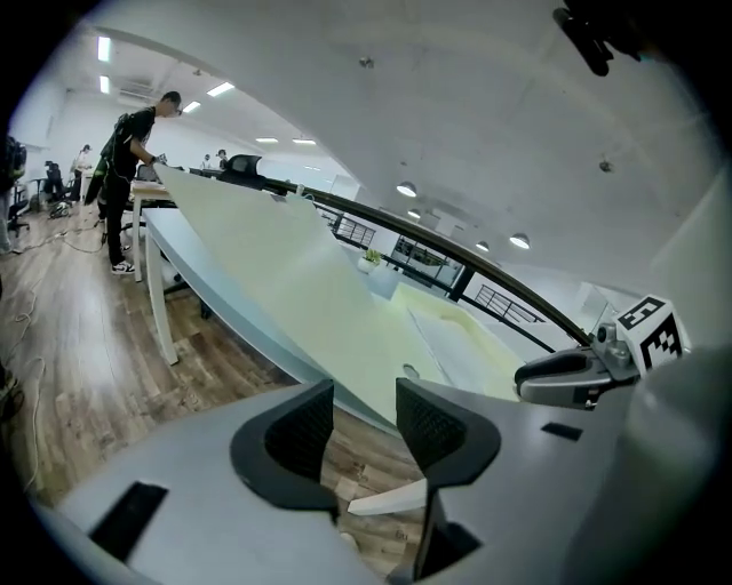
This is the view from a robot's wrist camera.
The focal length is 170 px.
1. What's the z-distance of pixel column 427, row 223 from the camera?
646.4 cm.
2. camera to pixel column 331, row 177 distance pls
517.1 cm.
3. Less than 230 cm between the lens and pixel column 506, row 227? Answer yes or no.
No.
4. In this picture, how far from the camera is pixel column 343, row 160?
343.4 cm.
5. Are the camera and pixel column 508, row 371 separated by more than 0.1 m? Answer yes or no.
Yes.
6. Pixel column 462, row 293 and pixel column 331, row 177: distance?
608.7 cm.
